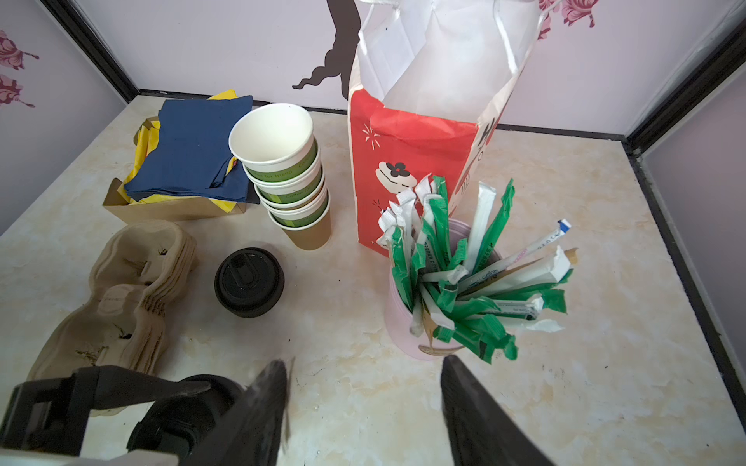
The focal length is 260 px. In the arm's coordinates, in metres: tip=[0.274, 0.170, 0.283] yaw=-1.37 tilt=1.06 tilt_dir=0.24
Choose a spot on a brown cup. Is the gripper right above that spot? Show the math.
Brown cup: at (312, 235)
Spot straight below the gripper: (375, 397)
Gap right in the image ≈ -0.081 m
Gap up in the image ≈ 0.181 m
Image right, in the arm's axes = (cos(yaw), sin(yaw)) = (cos(-1.37), sin(-1.37)) = (0.199, -0.980)
Image up, in the arm's axes = (-sin(yaw), cos(yaw)) = (0.980, 0.199)
Move = gap right × image right + gap up × image up = -0.081 × (0.199, -0.980) + 0.181 × (0.980, 0.199) = (0.161, 0.115) m
New position = tip + move = (0.274, 0.170) + (0.161, 0.115) = (0.435, 0.285) m
Distance to move = √(0.161² + 0.115²) = 0.198 m
Lined up (within 0.02 m)? 0.198 ≥ 0.02, so no
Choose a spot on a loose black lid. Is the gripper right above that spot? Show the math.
Loose black lid: at (249, 281)
Spot straight below the gripper: (375, 397)
Gap right in the image ≈ -0.165 m
Gap up in the image ≈ 0.126 m
Image right, in the arm's axes = (cos(yaw), sin(yaw)) = (cos(-1.37), sin(-1.37)) = (0.199, -0.980)
Image up, in the arm's axes = (-sin(yaw), cos(yaw)) = (0.980, 0.199)
Move = gap right × image right + gap up × image up = -0.165 × (0.199, -0.980) + 0.126 × (0.980, 0.199) = (0.091, 0.187) m
New position = tip + move = (0.274, 0.170) + (0.091, 0.187) = (0.365, 0.357) m
Distance to move = √(0.091² + 0.187²) = 0.208 m
Lined up (within 0.02 m)? 0.208 ≥ 0.02, so no
